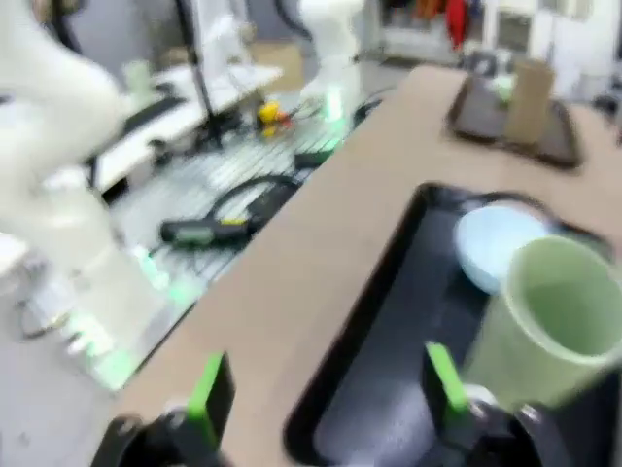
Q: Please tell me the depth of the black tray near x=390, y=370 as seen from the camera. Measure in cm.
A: about 29.6 cm
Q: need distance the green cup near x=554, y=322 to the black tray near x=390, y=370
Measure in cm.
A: about 14.9 cm
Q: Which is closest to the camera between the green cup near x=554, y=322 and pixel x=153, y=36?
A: the green cup near x=554, y=322
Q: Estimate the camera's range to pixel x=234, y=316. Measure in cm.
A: about 35.1 cm
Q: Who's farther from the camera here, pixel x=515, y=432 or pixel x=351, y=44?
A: pixel x=351, y=44
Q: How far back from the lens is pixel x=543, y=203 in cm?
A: about 46.3 cm
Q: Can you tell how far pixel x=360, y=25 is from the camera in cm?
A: about 352.4 cm
